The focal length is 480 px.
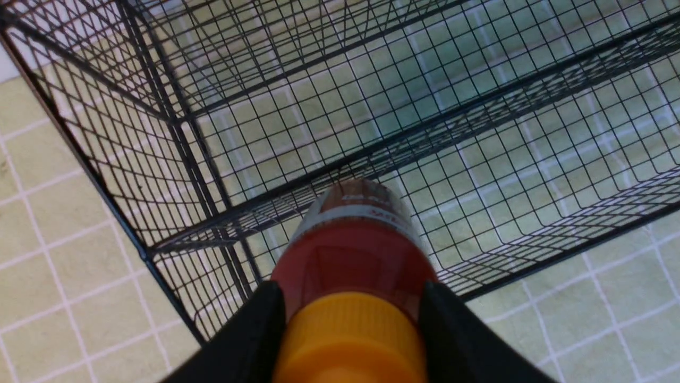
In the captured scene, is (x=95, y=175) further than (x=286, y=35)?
No

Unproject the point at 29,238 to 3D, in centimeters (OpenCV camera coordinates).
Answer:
(-21.3, 2.8, 32.8)

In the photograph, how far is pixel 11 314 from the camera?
1.063 ft

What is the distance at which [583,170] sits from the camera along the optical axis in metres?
0.348

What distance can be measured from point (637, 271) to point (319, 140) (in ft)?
0.791

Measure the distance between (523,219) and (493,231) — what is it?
0.024m

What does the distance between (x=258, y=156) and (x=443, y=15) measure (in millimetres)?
166

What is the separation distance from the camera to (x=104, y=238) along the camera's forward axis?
32.8 centimetres

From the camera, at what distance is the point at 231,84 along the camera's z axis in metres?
0.335

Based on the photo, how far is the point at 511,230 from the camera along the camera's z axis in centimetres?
33.2

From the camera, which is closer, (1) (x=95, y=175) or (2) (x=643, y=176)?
(1) (x=95, y=175)

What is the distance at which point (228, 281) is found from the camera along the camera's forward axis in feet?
1.070

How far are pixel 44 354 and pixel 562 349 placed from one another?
34.9 cm

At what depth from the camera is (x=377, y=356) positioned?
0.086 meters

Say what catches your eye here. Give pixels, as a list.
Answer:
- yellow-orange cap (351,338)

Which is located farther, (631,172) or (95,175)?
(631,172)

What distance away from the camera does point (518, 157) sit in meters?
0.342

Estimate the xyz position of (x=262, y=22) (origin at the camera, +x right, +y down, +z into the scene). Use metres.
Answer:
(-0.056, -0.123, 0.338)
